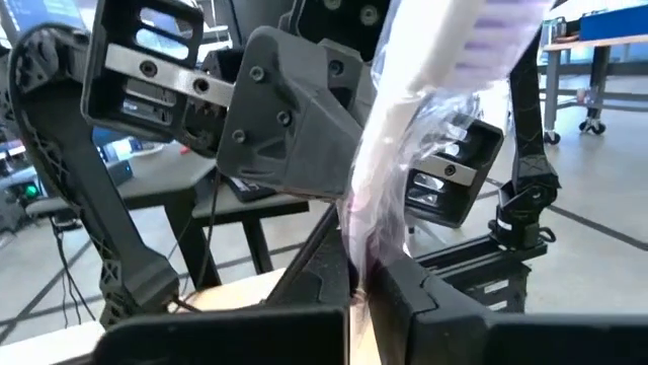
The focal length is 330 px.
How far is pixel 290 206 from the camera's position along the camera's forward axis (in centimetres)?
82.5

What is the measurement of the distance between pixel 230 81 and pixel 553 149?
13.079 feet

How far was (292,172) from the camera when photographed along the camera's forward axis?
12.0 cm

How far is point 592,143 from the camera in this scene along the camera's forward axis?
3301mm

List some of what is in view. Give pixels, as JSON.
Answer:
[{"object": "clear wrapper", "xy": [425, 91]}]

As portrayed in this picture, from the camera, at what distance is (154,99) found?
13.9cm

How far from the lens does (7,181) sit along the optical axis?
3.685 meters

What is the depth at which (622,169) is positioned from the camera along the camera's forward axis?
2.652 metres

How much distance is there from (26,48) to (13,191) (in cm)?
477.0

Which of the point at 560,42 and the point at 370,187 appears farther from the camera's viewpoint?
the point at 560,42

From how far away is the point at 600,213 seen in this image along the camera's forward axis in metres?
2.131

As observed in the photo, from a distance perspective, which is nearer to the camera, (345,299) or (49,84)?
(345,299)

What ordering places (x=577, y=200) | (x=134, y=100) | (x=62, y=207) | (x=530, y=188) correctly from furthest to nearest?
(x=577, y=200) > (x=62, y=207) > (x=530, y=188) > (x=134, y=100)

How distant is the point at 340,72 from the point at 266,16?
8.1cm

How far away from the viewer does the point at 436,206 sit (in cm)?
17.1

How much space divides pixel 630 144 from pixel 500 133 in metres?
4.104

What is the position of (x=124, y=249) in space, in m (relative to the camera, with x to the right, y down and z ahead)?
(-0.257, 0.081, 0.413)

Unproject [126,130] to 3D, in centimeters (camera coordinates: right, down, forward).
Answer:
(-8.2, -2.3, 13.3)
